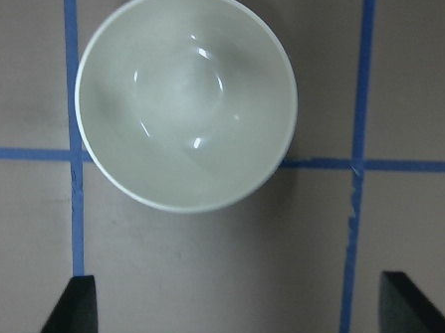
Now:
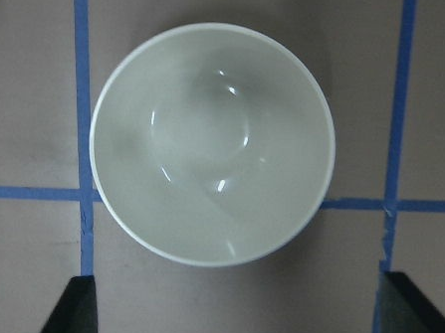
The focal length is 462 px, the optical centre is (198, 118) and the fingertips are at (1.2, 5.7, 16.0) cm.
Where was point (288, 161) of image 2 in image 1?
[256, 119]
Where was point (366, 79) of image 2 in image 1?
[332, 46]
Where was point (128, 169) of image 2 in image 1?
[113, 127]
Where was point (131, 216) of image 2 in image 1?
[117, 169]
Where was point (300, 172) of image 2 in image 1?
[266, 128]
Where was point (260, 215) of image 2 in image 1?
[231, 167]
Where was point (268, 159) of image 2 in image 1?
[238, 119]
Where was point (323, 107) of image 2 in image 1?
[287, 69]
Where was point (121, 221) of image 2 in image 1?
[107, 172]
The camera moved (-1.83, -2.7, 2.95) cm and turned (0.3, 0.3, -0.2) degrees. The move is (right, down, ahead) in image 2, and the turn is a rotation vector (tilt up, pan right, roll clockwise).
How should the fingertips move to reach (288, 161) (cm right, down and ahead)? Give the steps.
In image 1: (256, 119)
Lens distortion: small
With the camera's turn undone = (256, 119) rotated by (-0.3, -0.3, 0.2) degrees = (254, 122)
Parallax in y = 122 - 161 = -39 px
Pixels from centre = 122 - 118 = 4 px
Depth = (focal length * move down - pixels from centre * move ahead) / parallax = (462 * (-2.7) - 4 * 2.95) / (-39) = (-1247.4 - 11.8) / (-39) = -1259.2 / (-39) = 32.3 cm
Right of the camera = (x - centre x) * depth / focal length = (288 - 198) * 32.3 / 462 = 6.3 cm
Down from the camera = (y - centre y) * depth / focal length = (161 - 118) * 32.3 / 462 = 3.0 cm
Offset = (right, down, depth) - fingertips = (6.3, 3.0, 32.3) - (1.2, 5.7, 16.0) = (5.1, -2.7, 16.3) cm
Between the fingers? no
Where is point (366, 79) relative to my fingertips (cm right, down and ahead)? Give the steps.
In image 1: (332, 46)
Lens distortion: small
With the camera's turn undone = (332, 46) rotated by (-0.3, -0.3, 0.2) degrees = (330, 49)
Parallax in x = 330 - 366 = -36 px
Pixels from centre = 330 - 198 = 132 px
Depth = (focal length * move right - pixels from centre * move ahead) / parallax = (462 * (-1.83) - 132 * 2.95) / (-36) = (-845.46 - 389.4) / (-36) = -1234.86 / (-36) = 34.3 cm
Right of the camera = (x - centre x) * depth / focal length = (366 - 198) * 34.3 / 462 = 12.5 cm
Down from the camera = (y - centre y) * depth / focal length = (79 - 118) * 34.3 / 462 = -2.9 cm
Offset = (right, down, depth) - fingertips = (12.5, -2.9, 34.3) - (1.2, 5.7, 16.0) = (11.3, -8.6, 18.3) cm
Between the fingers? no
